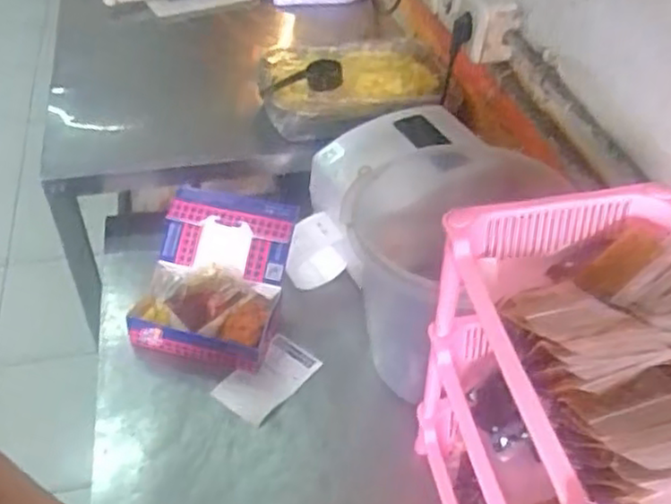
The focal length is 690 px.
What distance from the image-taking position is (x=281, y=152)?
1.087 m

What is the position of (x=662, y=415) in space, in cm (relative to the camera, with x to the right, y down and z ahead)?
(20.7, 10.4, 44.1)

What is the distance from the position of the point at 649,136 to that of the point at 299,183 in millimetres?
534

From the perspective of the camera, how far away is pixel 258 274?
0.938 meters

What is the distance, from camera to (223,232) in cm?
94.6

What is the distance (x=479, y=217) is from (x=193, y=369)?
472mm

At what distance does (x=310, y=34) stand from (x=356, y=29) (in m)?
0.145

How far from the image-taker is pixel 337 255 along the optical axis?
39.76 inches

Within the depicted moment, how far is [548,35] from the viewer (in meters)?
0.891

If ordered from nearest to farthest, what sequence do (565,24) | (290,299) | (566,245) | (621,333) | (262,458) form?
(621,333), (566,245), (262,458), (565,24), (290,299)

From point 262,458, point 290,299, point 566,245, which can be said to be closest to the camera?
point 566,245

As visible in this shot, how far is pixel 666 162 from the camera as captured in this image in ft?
2.314

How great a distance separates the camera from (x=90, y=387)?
1920 mm

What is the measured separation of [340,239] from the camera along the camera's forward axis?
1.000 metres

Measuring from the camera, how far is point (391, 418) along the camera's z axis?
0.842 metres

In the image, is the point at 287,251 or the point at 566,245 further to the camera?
the point at 287,251

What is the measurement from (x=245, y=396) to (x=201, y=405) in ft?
0.184

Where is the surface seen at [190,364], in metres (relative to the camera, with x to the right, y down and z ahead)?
(-0.192, 0.148, 0.889)

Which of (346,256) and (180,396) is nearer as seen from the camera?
(180,396)

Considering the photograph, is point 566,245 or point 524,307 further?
point 566,245

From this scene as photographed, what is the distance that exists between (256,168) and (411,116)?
0.262m

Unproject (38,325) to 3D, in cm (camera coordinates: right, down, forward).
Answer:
(-95.3, 23.7, 214.8)

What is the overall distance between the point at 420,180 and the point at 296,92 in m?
0.340
